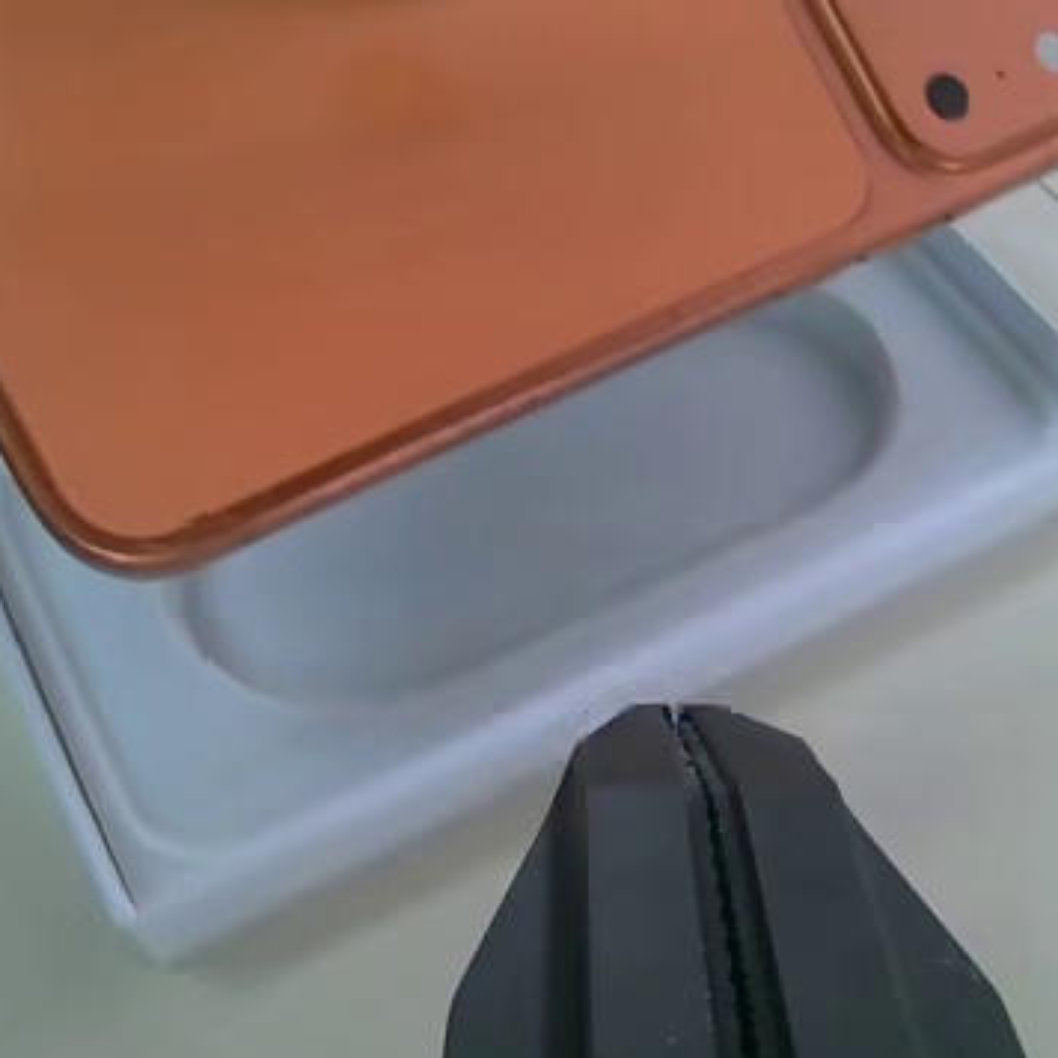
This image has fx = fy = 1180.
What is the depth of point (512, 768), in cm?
18.4
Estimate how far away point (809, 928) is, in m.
0.07
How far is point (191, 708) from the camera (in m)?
0.18
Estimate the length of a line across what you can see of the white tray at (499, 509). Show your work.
Real size ~ 19.9 cm
Opposite edges: (25, 699), (1022, 301)
Size in the image = sqrt((1022 - 25)**2 + (699 - 301)**2) = 1074 px
